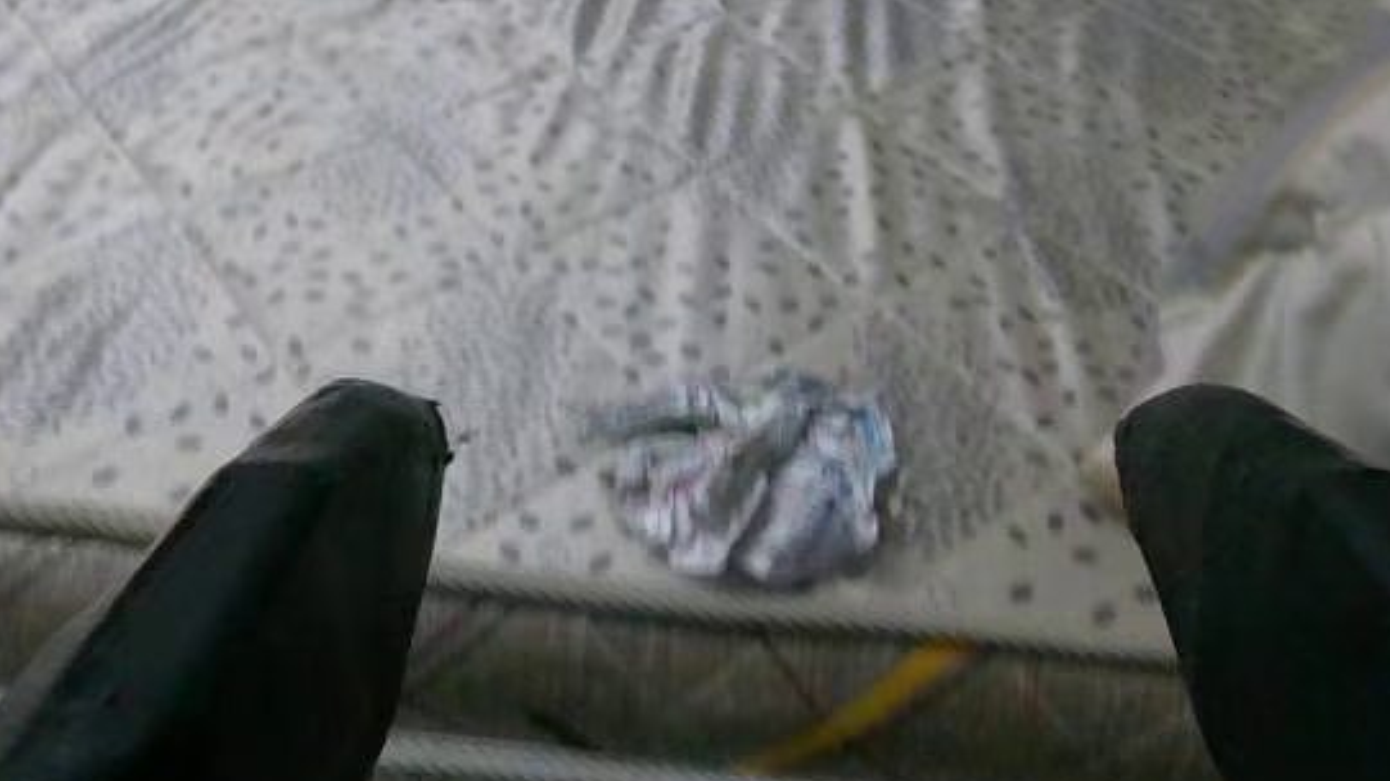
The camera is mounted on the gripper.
Q: How much is the width of the crumpled wrapper in centimetres? Roughly is fine. Format: JSON
A: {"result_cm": 10}
Q: Which object has the greater depth, the mattress or the crumpled wrapper? Format: JSON
A: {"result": "mattress"}
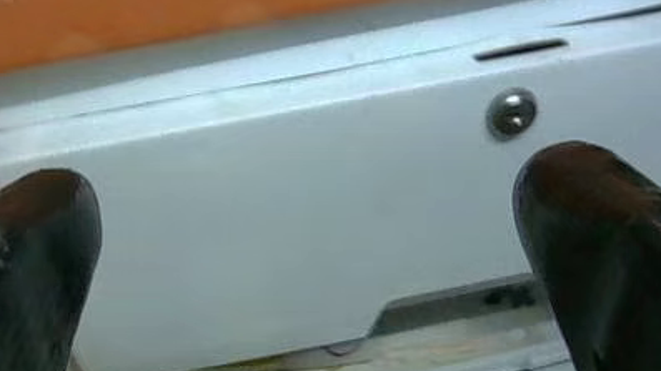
Q: How much is the width of the small round lock in centimetres? Roughly is fine. Format: JSON
A: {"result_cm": 2}
